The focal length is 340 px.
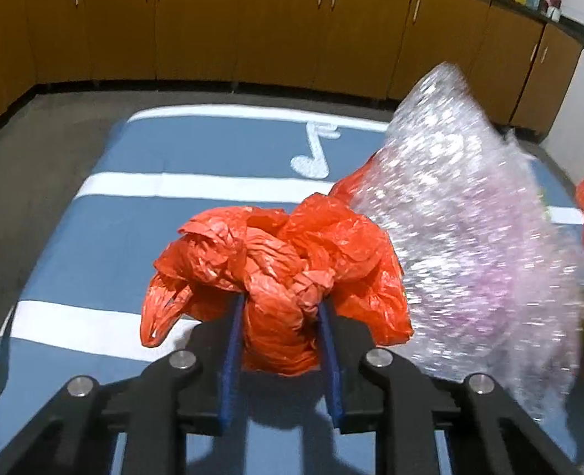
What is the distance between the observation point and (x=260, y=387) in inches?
6.35

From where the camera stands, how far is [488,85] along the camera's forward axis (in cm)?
145.1

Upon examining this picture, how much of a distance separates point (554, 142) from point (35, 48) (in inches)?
118.74

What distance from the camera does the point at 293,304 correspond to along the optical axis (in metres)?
0.108

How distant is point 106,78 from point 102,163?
152.1cm

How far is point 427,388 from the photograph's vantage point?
6.9 cm

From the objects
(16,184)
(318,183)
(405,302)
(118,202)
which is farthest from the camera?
(16,184)

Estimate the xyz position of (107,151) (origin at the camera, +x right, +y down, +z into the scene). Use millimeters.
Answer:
(-175, -80, 283)

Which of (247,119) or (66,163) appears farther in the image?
(66,163)

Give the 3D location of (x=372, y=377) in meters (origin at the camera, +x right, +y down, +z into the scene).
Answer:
(0.019, 0.034, 0.076)

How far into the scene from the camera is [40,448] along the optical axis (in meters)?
0.045

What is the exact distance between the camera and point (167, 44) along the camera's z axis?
129.3 cm

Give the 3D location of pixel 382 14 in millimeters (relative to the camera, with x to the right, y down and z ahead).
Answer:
(409, -970, 1226)

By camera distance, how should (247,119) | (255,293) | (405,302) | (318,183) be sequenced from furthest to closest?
(247,119) → (318,183) → (405,302) → (255,293)

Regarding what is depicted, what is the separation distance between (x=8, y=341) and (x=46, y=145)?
1.332 metres

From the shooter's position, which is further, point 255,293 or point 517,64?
point 517,64

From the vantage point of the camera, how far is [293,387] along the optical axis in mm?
163

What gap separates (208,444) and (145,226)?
15.3cm

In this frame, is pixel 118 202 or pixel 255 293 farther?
pixel 118 202

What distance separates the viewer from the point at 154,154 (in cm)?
28.5

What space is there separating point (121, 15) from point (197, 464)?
1.669 metres

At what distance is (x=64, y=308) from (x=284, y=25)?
1464mm

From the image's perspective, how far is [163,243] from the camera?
0.216 metres
